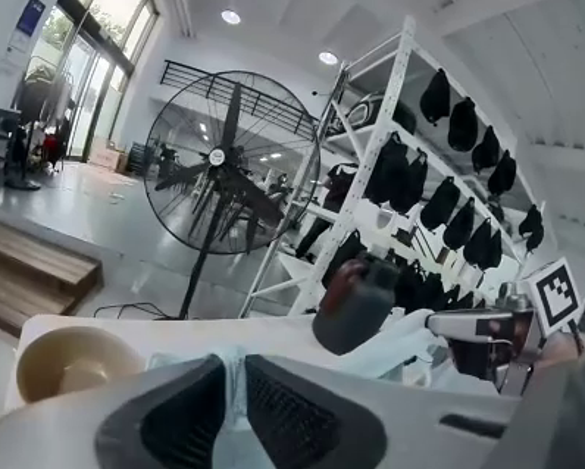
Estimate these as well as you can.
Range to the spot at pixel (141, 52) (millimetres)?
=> Approximately 3691 mm
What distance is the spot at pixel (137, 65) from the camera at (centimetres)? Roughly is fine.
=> Approximately 373 cm
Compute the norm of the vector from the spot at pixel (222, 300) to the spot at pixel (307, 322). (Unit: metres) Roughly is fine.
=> Approximately 1.20 m
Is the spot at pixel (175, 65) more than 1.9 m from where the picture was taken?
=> Yes
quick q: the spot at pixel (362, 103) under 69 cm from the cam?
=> No
